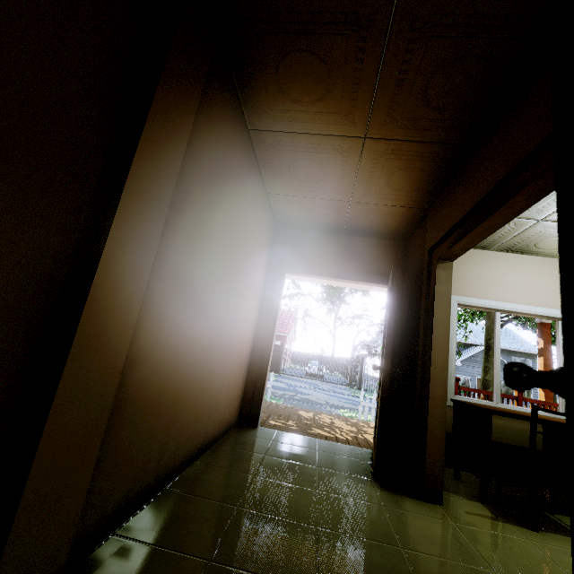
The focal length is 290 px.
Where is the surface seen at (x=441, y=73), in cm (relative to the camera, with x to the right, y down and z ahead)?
(95, -132, 177)

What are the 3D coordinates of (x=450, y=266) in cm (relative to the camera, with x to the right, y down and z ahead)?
(159, -20, 279)

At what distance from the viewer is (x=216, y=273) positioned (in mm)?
2258

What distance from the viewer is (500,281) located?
383 centimetres

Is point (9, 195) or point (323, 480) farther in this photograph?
point (323, 480)

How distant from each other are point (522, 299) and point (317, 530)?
3.77 metres

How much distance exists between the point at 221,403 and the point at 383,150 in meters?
2.79

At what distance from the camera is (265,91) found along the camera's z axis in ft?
6.91

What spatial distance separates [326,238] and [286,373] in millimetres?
23353

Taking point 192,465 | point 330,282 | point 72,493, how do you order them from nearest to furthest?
point 72,493 < point 192,465 < point 330,282

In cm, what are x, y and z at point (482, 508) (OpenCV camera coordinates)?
(164, 187, 242)

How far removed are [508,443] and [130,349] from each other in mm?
4206

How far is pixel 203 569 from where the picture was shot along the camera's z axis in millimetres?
1272

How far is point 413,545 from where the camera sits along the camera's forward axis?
5.67ft

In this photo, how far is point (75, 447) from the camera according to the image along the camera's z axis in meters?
1.04

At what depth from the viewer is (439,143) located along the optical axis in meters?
2.30

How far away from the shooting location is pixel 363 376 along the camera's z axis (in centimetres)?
3266

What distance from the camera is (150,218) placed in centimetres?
127

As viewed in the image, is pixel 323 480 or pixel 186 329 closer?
pixel 186 329

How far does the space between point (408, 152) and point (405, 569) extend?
9.26 ft

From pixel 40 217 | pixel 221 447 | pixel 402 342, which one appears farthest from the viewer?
pixel 402 342

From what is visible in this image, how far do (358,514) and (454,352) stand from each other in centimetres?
247
